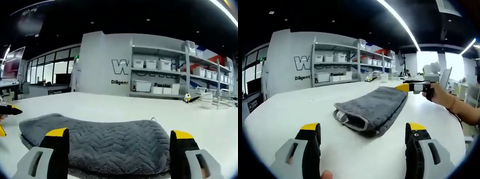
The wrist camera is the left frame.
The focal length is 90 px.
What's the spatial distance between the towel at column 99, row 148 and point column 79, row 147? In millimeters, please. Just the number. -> 40
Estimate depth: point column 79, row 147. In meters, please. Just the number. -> 0.137
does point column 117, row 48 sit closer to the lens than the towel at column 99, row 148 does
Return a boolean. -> False
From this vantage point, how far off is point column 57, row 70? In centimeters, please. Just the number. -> 364.4
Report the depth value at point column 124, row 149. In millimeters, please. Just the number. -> 141
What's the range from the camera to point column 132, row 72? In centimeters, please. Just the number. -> 259.8
